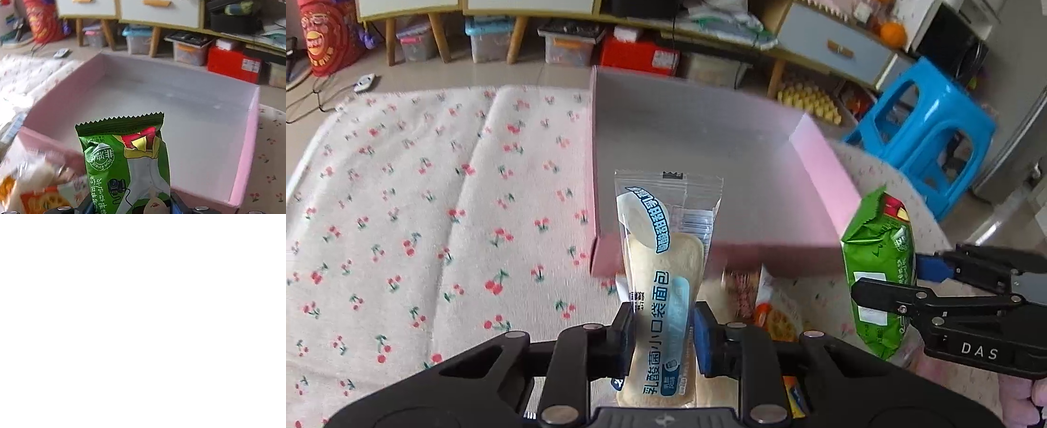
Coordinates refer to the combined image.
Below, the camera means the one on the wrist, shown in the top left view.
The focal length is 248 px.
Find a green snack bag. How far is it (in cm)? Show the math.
Location: (129, 184)
Endpoints: (92, 200), (170, 188)
Span in the image = √((170 − 92)² + (200 − 188)²) = 79 px
Physical span ≈ 3.8 cm
Distance = focal length × physical span / span in the image = 248 × 3.8 / 79 = 11.9 cm
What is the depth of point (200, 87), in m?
0.341
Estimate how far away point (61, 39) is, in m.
1.410
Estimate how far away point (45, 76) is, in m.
0.432
